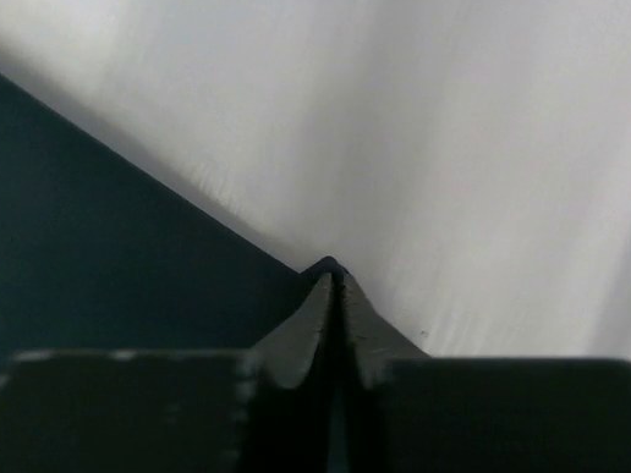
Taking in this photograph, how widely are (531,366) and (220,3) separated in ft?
0.485

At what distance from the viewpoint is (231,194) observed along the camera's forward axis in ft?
0.512

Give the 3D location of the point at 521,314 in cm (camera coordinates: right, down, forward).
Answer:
(7.6, 2.8, 16.6)

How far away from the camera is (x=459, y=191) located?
0.158 m

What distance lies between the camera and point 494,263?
0.534ft

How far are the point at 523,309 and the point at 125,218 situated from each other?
14.2cm

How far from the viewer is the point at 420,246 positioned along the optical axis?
0.528ft

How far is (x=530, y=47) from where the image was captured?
0.149m

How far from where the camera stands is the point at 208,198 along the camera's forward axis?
15.6 cm

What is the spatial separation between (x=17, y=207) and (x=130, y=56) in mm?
59

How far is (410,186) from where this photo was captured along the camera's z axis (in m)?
0.157

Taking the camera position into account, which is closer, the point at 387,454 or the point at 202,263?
the point at 387,454

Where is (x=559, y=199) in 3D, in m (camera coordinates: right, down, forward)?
(0.087, -0.013, 0.160)

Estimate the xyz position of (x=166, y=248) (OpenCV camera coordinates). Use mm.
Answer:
(-48, 4, 154)

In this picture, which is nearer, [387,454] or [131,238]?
[387,454]

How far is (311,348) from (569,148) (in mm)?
125

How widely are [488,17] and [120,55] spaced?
120mm

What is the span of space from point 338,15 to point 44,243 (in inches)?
4.68

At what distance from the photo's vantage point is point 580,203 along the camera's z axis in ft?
0.525

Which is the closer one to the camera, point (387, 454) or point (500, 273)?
point (387, 454)

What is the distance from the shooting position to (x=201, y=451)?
0.028 metres
